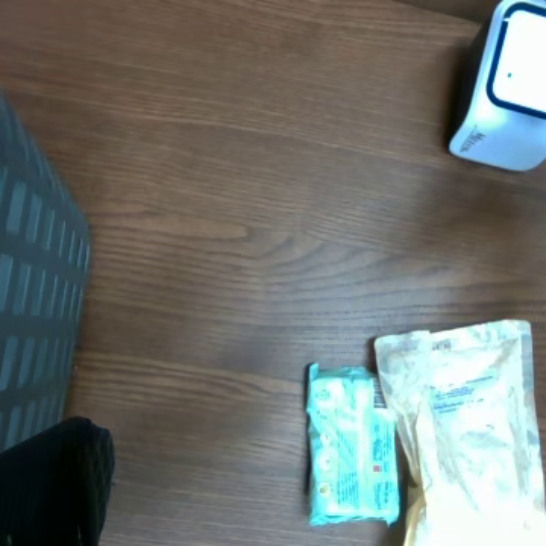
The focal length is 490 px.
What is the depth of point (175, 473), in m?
0.392
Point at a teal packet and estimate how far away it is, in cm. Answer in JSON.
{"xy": [349, 417], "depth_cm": 39.9}
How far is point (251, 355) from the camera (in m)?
0.415
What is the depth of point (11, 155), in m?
0.210
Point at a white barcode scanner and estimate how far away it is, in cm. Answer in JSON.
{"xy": [517, 85], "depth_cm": 41.6}
